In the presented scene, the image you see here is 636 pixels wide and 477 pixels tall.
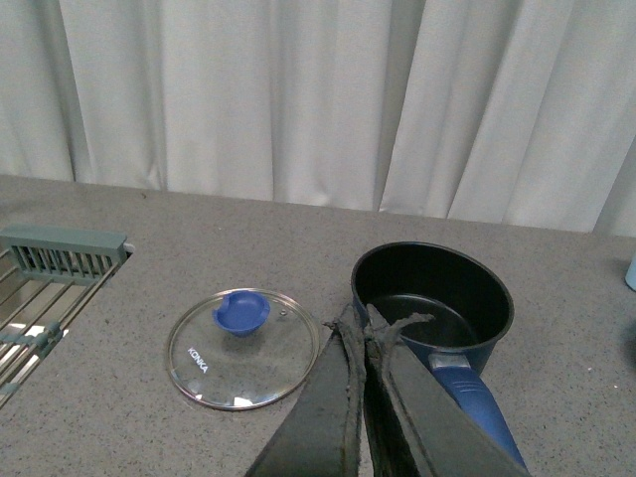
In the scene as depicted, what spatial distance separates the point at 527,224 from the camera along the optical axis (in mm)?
717

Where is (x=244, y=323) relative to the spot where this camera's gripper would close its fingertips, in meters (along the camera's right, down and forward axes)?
(-0.087, 0.064, 0.314)

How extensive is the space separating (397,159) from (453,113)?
11.1cm

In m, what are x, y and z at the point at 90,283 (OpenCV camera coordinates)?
(-0.356, 0.061, 0.619)

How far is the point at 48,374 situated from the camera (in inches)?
15.91

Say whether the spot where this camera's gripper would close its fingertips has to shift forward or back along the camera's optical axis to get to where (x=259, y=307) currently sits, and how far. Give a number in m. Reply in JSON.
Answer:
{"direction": "forward", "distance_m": 0.327}

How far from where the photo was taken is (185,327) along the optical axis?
0.464 meters

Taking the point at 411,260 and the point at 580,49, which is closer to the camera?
the point at 411,260

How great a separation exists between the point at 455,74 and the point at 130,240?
55.8 centimetres

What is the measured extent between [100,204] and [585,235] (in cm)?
86.5

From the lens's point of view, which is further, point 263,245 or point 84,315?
point 263,245

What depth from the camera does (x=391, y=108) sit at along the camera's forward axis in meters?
0.631

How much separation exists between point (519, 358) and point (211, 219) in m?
0.501

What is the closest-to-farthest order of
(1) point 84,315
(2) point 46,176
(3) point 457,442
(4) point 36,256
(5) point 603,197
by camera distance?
(3) point 457,442 → (1) point 84,315 → (4) point 36,256 → (5) point 603,197 → (2) point 46,176

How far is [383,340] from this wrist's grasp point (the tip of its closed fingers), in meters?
0.019

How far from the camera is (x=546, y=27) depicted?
533mm

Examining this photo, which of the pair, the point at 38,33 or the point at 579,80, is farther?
the point at 38,33

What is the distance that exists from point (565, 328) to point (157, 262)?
55.8 centimetres

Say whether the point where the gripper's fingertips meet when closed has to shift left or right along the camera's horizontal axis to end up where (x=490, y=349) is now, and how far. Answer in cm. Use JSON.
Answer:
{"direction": "right", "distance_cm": 15.3}

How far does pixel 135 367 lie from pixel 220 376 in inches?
3.61

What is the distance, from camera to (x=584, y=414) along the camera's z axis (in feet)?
1.306

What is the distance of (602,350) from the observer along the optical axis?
473 mm

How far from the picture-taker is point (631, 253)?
0.657m

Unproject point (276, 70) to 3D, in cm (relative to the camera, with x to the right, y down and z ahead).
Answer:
(-6.5, -27.5, 62.2)

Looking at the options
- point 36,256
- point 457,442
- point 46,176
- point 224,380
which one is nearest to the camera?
point 457,442

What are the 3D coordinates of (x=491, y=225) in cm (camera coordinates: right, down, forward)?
(31.3, -3.5, 71.3)

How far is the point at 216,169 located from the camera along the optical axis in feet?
2.344
